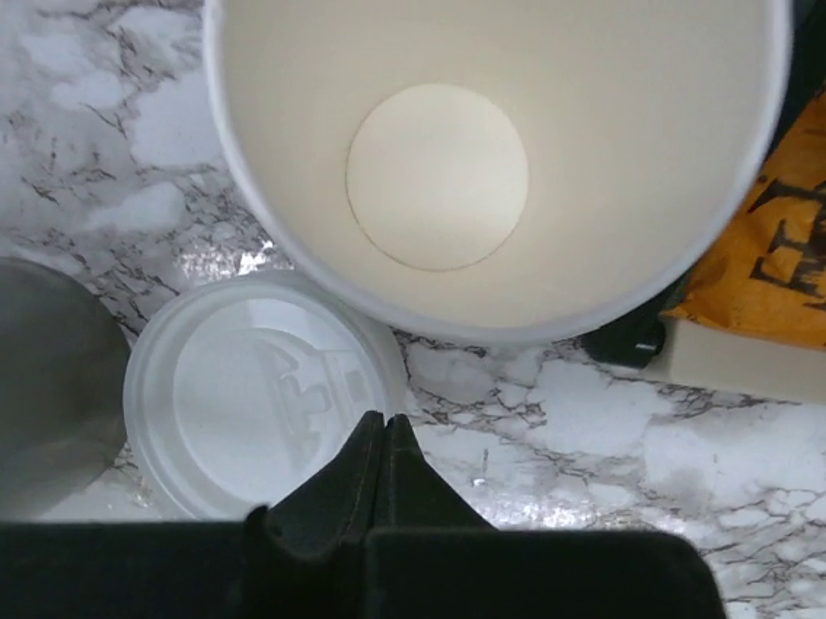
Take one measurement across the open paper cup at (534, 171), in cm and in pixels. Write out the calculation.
Actual size ≈ 8.0 cm
Edge pixels: (232, 171), (755, 171)
Apparent size = 755 − 232 = 523 px
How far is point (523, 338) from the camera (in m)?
0.090
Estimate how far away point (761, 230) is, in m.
0.198
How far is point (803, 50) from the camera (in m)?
0.144
